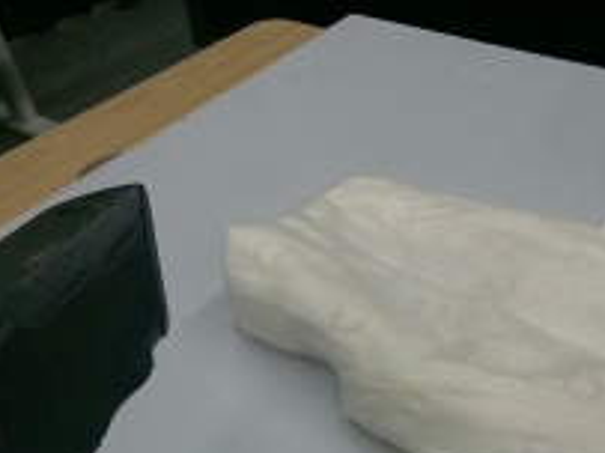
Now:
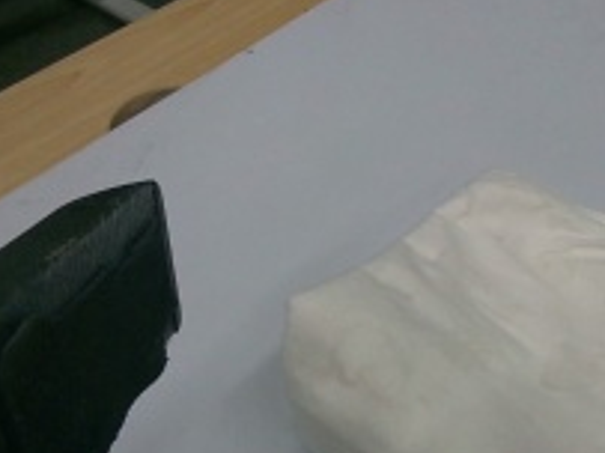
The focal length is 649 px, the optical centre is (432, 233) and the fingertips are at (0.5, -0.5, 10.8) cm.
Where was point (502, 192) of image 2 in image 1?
[366, 182]
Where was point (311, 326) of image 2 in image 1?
[240, 241]
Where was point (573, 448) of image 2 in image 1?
[407, 301]
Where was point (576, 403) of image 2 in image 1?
[411, 283]
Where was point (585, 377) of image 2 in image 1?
[418, 271]
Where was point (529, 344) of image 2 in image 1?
[383, 259]
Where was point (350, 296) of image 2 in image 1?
[265, 229]
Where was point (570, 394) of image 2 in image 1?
[408, 280]
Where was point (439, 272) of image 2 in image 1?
[324, 224]
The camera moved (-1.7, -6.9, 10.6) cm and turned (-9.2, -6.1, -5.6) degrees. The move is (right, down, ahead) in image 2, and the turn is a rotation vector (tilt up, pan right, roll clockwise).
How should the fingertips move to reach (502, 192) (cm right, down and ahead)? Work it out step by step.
Same point in image 1: (366, 182)
Lens distortion: small
Corrected for the turn = (366, 182) rotated by (9.2, 6.1, 5.6) degrees = (445, 72)
Shift in y = 72 − 192 = -120 px
Pixels from centre = 72 − 233 = -161 px
Depth = (focal length × move down − pixels from centre × move ahead) ÷ shift = (649 × (-6.9) − (-161) × 10.6) ÷ (-120) = (-4478.1 − (-1706.6)) ÷ (-120) = -2771.5 ÷ (-120) = 23.1 cm
Right of the camera = (x − centre x) × depth ÷ focal length = (502 − 432) × 23.1 ÷ 649 = 2.5 cm
Down from the camera = (y − centre y) × depth ÷ focal length = (192 − 233) × 23.1 ÷ 649 = -1.5 cm
Offset = (right, down, depth) − fingertips = (2.5, -1.5, 23.1) − (0.5, -0.5, 10.8) = (2.0, -1.0, 12.3) cm
Between the fingers? no
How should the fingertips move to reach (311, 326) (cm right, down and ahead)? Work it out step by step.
Same point in image 1: (240, 241)
Lens distortion: small
Corrected for the turn = (240, 241) rotated by (9.2, 6.1, 5.6) degrees = (316, 122)
Shift in y = 122 − 326 = -204 px
Pixels from centre = 122 − 233 = -111 px
Depth = (focal length × move down − pixels from centre × move ahead) ÷ shift = (649 × (-6.9) − (-111) × 10.6) ÷ (-204) = (-4478.1 − (-1176.6)) ÷ (-204) = -3301.5 ÷ (-204) = 16.2 cm
Right of the camera = (x − centre x) × depth ÷ focal length = (311 − 432) × 16.2 ÷ 649 = -3.0 cm
Down from the camera = (y − centre y) × depth ÷ focal length = (326 − 233) × 16.2 ÷ 649 = 2.3 cm
Offset = (right, down, depth) − fingertips = (-3.0, 2.3, 16.2) − (0.5, -0.5, 10.8) = (-3.5, 2.8, 5.4) cm
Between the fingers? no
